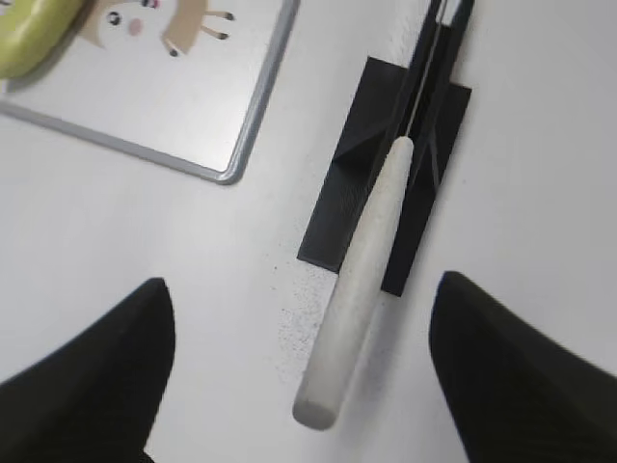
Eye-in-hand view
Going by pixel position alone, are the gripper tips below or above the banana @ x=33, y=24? Below.
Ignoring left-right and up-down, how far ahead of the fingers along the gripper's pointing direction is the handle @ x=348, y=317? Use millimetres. About 59mm.
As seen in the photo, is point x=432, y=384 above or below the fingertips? Below.
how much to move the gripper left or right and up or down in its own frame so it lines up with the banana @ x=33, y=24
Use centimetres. 18.7cm to the left, 5.6cm up.
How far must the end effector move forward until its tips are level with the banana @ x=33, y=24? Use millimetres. About 267mm.
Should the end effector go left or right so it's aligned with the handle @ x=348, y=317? Right.
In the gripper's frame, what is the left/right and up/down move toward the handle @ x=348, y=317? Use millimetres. 18mm to the right, 46mm down.
